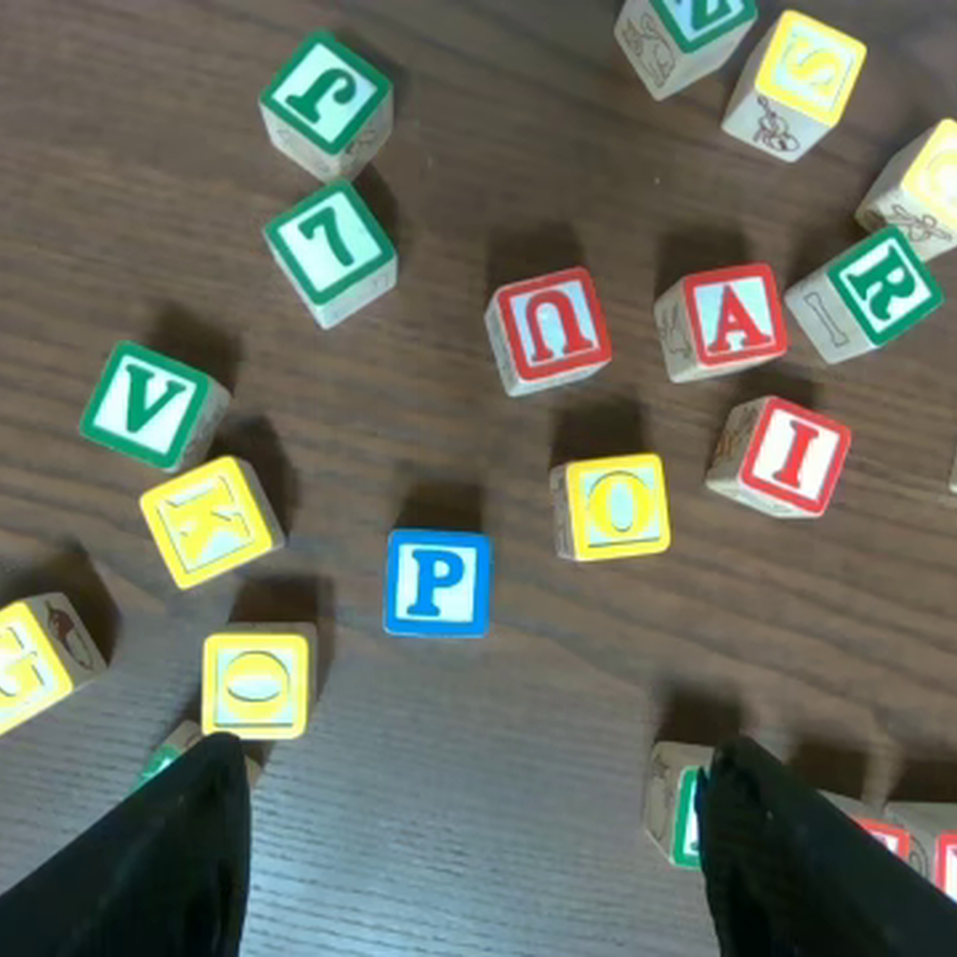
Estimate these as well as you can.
Prompt: Splitting the picture with one vertical line so the yellow-topped end cube at <607, 490> and the green-topped cube at <330, 91> land on different sides, which side gets the yellow-topped end cube at <607, 490>: right or left?
Response: Right

Prompt: Reading the picture as a north-up map, is the green-topped cube at <330, 91> further north than the yellow-topped end cube at <607, 490>?
Response: Yes

Prompt: Trimming the image upward from its lower edge, which of the green-topped cube at <330, 91> or the yellow-topped end cube at <607, 490> is the first to be trimmed off?
Response: The yellow-topped end cube

Prompt: Suppose a robot must pull the yellow cube at <17, 663>, not push it, so it lines up with the image centre. Which side of the yellow cube at <17, 663> should the gripper hold, right or left?
Response: Right

Prompt: If the arm picks up the yellow cube at <17, 663> and sets it down on the green-topped cube at <330, 91>, is its sideways motion in the image rightward?
Response: Yes

